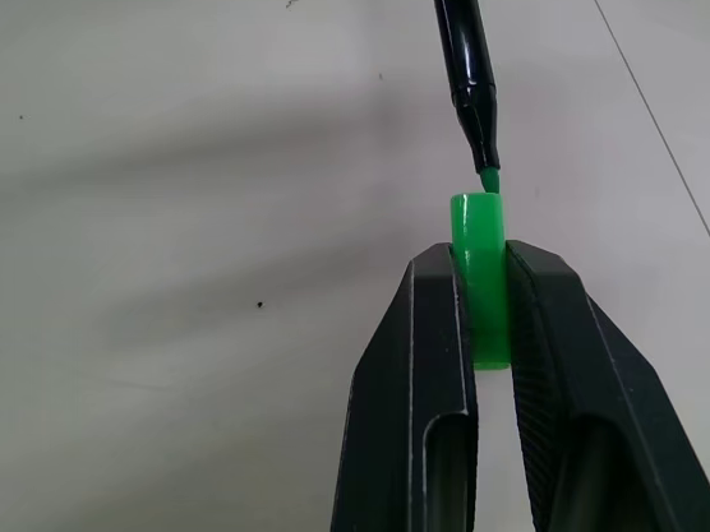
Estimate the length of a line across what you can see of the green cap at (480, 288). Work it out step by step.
Physical span ≈ 3.3 cm
Opposite edges: (476, 193), (485, 369)
Apparent span = sqrt((485 - 476)^2 + (369 - 193)^2) = 176 px
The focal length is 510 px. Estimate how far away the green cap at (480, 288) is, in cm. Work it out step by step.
Depth = focal length * physical span / apparent span = 510 * 3.3 / 176 = 9.6 cm
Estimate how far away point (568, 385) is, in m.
0.062
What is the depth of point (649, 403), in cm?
6.1
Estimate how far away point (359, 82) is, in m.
0.193
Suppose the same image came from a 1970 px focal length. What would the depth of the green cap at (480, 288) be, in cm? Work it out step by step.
Depth = focal length * physical span / apparent span = 1970 * 3.3 / 176 = 36.9 cm
